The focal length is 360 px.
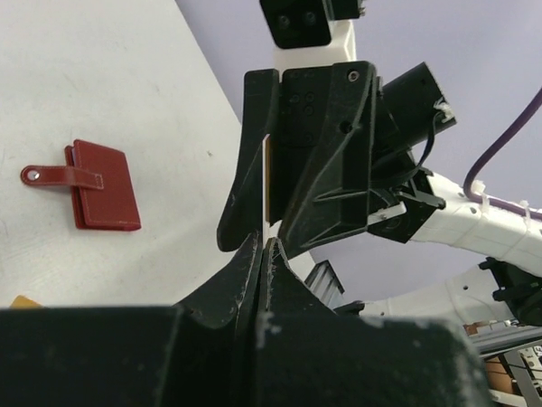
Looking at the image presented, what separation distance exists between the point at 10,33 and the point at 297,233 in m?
0.453

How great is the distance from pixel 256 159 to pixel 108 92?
1.330 feet

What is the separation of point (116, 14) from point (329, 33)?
53.4cm

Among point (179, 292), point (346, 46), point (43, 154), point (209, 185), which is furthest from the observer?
point (209, 185)

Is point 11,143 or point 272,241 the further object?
point 11,143

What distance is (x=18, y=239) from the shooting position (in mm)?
331

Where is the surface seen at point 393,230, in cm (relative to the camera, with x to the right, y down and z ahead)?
(11.5, 2.5, 33.2)

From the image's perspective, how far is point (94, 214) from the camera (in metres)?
0.384

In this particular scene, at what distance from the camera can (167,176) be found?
539 mm

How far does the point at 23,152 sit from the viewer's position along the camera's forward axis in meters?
0.369

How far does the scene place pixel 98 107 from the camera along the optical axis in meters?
0.482

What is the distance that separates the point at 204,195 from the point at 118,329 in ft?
1.871

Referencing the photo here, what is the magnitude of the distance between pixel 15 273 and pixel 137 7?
563 millimetres

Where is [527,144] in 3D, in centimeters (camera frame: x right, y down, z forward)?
(48.0, -11.1, 65.1)

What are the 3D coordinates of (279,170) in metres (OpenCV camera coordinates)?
(0.006, -0.022, 0.236)

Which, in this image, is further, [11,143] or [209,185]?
[209,185]

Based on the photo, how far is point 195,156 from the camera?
62.4 centimetres

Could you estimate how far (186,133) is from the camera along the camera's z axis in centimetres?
63.0

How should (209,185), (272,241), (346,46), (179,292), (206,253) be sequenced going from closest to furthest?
(272,241), (346,46), (179,292), (206,253), (209,185)

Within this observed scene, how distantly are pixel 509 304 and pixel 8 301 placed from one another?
53.3 centimetres

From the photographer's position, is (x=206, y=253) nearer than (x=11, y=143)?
No

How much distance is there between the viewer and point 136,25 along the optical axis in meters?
0.644

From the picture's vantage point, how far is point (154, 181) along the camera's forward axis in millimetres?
511
